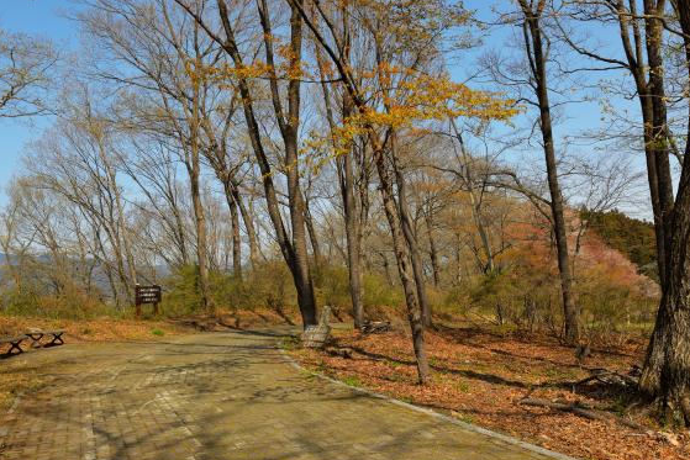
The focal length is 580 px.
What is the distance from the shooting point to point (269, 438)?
645 cm

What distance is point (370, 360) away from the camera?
12.2 metres

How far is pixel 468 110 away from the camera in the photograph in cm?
961

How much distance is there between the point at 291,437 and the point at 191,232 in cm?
4073

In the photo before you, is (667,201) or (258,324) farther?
(258,324)

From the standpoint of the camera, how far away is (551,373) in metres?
11.5

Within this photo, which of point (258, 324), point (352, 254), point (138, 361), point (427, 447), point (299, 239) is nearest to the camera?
point (427, 447)

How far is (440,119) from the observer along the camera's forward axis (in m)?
10.1

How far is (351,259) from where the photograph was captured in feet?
60.5

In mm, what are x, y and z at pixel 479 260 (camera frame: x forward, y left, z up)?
(34590, -7920, -1852)

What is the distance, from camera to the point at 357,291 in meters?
18.3

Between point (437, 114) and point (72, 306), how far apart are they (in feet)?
53.6

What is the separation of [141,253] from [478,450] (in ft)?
163

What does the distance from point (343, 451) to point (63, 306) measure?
17520mm

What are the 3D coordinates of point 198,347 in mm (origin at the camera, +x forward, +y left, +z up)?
(15436, 3943, -3151)

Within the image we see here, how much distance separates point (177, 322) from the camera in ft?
74.1

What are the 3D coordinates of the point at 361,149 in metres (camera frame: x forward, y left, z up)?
(19.39, -0.52, 2.61)

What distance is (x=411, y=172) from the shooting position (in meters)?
28.6

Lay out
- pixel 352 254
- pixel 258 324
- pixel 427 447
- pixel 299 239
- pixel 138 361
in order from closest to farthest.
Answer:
pixel 427 447
pixel 138 361
pixel 299 239
pixel 352 254
pixel 258 324

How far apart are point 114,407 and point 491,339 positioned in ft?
38.7

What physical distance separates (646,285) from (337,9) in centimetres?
1601

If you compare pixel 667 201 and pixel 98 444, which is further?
pixel 667 201

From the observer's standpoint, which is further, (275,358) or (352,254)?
(352,254)
